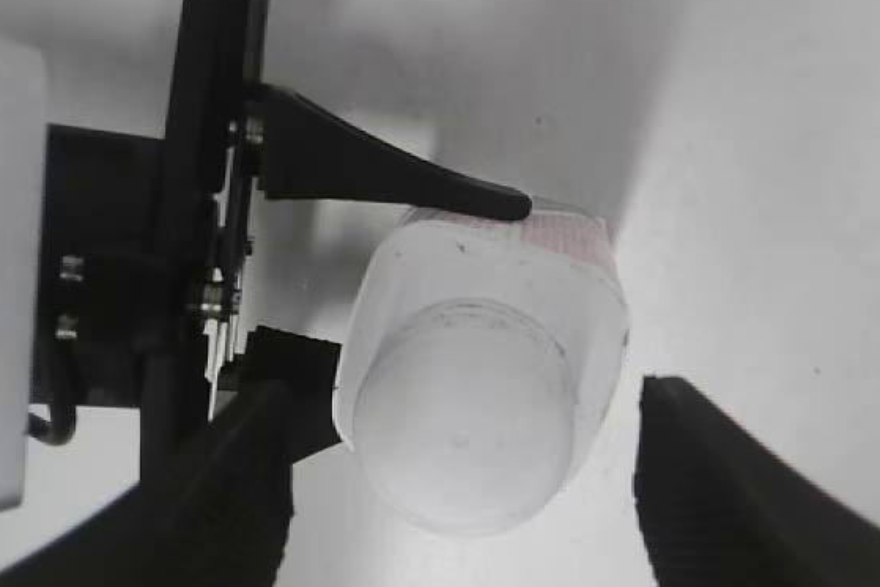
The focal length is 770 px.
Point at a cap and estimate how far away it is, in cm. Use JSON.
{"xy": [462, 433], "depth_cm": 13.2}
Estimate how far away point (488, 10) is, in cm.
23.3
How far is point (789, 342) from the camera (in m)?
0.25
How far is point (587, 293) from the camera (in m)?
0.15
